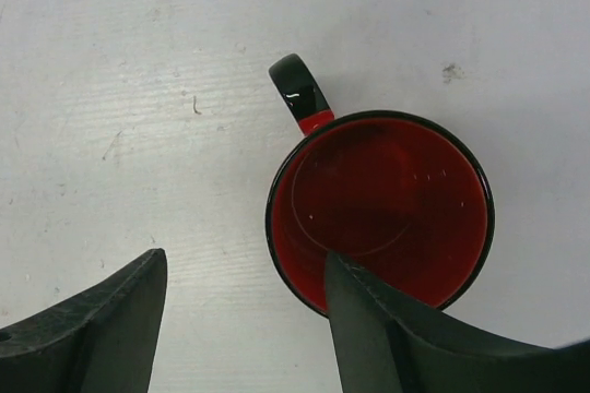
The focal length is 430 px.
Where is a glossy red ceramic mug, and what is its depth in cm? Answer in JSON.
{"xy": [380, 188], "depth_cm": 24.6}
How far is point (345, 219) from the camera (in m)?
0.252
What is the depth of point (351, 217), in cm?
25.2
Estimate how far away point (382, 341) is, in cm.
8.6
